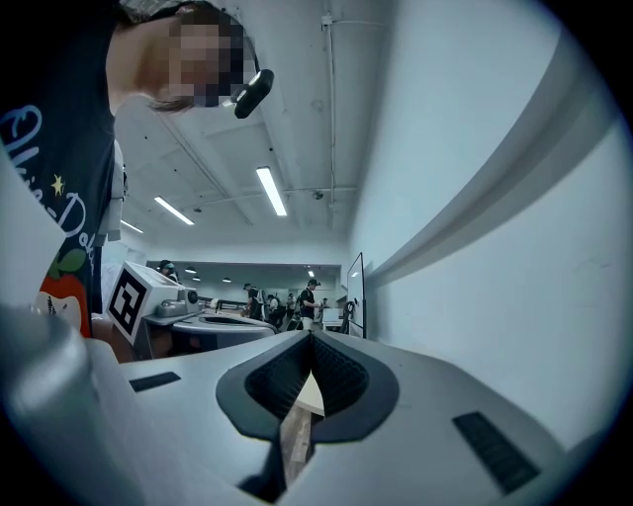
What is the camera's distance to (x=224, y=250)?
157.21 inches

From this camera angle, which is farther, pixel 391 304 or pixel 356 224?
pixel 356 224

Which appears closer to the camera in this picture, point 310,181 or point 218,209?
point 310,181

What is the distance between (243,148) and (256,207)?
1.609 meters

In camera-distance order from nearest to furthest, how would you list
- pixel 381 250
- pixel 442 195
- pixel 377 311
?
1. pixel 442 195
2. pixel 381 250
3. pixel 377 311

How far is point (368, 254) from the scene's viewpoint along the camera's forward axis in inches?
75.99

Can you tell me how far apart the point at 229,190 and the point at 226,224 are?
1639mm

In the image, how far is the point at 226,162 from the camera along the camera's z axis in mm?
2230

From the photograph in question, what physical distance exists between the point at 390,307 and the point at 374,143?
6.244 feet

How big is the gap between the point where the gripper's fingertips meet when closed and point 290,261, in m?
3.807

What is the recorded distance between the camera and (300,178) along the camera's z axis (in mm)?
2571

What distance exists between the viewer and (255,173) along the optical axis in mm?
2543

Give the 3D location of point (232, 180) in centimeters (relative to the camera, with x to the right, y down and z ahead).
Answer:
(-169.3, -153.4, 265.7)

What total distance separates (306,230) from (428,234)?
3464 mm

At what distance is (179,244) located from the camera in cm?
410.0

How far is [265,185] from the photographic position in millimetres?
2126

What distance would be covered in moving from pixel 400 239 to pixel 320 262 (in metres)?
2.823

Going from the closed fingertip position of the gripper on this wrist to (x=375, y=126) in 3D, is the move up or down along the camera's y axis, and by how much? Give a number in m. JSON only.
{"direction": "up", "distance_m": 1.511}

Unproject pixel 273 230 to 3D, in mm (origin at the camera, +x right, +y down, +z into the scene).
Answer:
(-1185, -681, 4117)

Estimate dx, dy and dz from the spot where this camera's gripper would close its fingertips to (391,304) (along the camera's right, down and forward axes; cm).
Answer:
(84.1, 49.9, 138.3)

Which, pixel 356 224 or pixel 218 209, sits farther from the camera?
pixel 218 209

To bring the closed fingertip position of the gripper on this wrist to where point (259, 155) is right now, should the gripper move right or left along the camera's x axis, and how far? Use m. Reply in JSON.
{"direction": "left", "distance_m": 0.933}

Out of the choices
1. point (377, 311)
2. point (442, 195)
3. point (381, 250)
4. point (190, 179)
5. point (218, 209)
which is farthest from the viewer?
point (218, 209)

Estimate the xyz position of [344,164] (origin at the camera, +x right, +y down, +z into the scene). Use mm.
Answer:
(467, -1431, 2127)

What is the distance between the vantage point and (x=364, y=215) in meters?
2.100

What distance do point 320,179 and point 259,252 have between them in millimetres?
2517

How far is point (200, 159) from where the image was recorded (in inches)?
80.46
